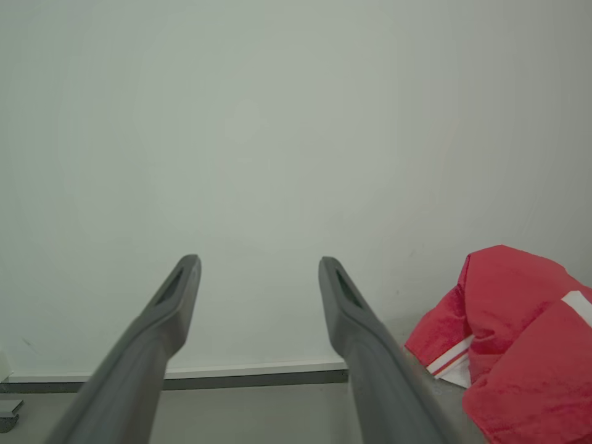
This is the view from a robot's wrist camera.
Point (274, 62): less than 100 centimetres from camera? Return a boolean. True
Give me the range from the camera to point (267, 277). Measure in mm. Roughly 704 millimetres.
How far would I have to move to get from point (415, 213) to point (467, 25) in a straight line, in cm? Roughly 34.4 centimetres.
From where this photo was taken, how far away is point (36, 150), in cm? Roughly 62.0 centimetres.
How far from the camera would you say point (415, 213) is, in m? Roughly 0.667 metres.
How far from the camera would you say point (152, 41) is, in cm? Roughly 57.2 centimetres.
